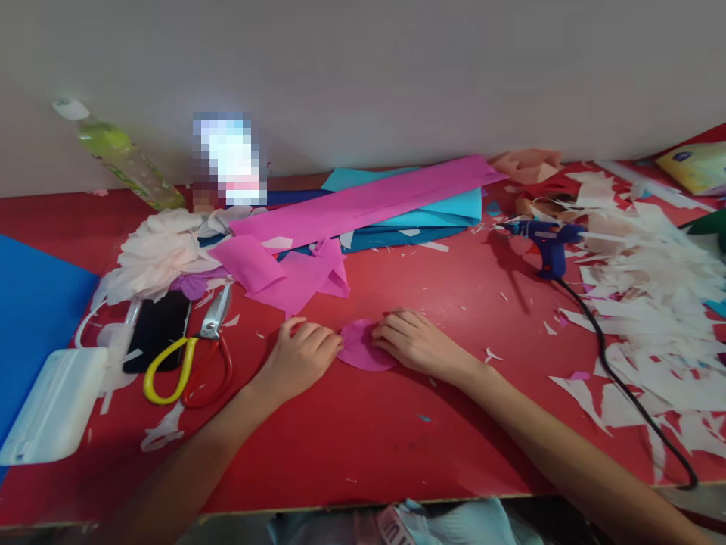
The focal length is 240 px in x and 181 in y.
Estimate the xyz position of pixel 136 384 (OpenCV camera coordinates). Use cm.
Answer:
(-29.8, 19.8, 26.5)

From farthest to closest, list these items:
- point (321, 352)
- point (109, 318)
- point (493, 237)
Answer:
point (493, 237), point (109, 318), point (321, 352)

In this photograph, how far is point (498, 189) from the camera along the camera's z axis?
0.536m

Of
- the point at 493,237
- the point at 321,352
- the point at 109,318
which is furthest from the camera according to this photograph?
the point at 493,237

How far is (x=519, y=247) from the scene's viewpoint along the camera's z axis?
17.94 inches

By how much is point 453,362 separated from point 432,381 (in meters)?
0.059

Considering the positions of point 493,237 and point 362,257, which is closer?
point 362,257

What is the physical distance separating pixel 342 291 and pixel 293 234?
15.7 centimetres

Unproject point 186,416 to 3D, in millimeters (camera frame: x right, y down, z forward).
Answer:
(-216, 237, 256)

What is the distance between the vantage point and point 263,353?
0.304 m

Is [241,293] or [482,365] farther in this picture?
[241,293]

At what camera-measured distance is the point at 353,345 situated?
0.324 meters

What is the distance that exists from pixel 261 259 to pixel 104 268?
28.2 centimetres

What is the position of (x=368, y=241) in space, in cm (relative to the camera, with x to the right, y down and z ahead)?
(0.7, -7.3, 42.4)

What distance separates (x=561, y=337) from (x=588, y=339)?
3.6 centimetres

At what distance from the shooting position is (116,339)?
273mm

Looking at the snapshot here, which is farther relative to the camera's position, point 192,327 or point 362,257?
point 362,257

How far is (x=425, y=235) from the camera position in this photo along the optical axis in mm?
450

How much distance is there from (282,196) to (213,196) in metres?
0.151

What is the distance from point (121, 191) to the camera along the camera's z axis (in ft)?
1.428

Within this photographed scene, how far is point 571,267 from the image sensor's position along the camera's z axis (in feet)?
1.487

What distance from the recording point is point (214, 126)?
1.137ft

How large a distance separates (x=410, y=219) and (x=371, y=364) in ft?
1.046
